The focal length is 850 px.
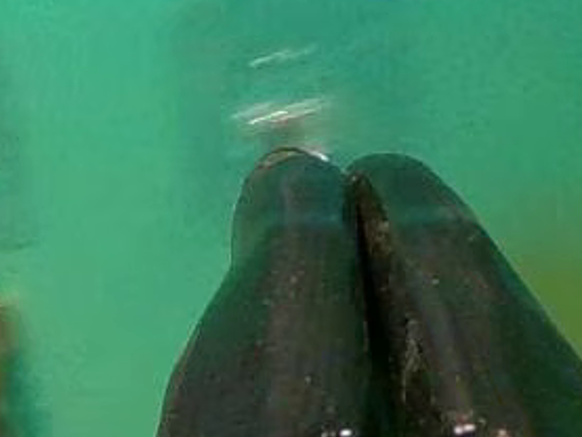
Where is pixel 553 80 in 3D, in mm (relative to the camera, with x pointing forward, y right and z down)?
(148, 46, -24)

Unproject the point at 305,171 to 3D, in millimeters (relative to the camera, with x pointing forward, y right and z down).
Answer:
(87, 1, -5)

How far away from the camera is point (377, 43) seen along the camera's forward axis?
16.2 cm

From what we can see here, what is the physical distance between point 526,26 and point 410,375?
0.323ft

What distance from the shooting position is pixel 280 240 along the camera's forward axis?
0.076 m

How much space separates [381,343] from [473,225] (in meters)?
0.016

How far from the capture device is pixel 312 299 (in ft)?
0.227

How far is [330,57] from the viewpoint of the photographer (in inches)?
6.58

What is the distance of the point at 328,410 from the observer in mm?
62

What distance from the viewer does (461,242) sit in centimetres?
7.5

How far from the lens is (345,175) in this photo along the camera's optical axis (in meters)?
0.093

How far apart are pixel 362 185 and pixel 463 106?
7.7cm

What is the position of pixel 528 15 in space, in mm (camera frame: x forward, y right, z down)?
(147, 42, -36)

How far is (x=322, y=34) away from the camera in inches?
6.55

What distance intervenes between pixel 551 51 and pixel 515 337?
0.303 ft

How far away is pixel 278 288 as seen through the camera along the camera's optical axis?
0.070 m

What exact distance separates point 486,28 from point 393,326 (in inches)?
3.76

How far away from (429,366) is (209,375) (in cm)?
1.7
